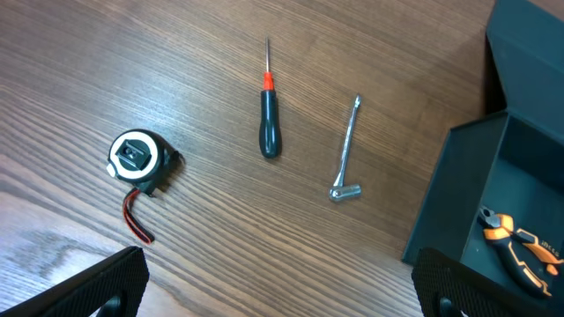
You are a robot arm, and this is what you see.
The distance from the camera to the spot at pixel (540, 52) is 0.403 meters.
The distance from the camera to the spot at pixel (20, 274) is 0.273 meters.
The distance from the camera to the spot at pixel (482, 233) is 0.348 meters.
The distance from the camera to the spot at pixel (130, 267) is 0.086 meters.
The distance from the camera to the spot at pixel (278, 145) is 0.312 meters.
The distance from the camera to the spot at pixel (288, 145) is 0.330 meters.
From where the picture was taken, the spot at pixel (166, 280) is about 0.291 meters away.
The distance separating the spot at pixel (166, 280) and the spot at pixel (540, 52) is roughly 0.571 meters.
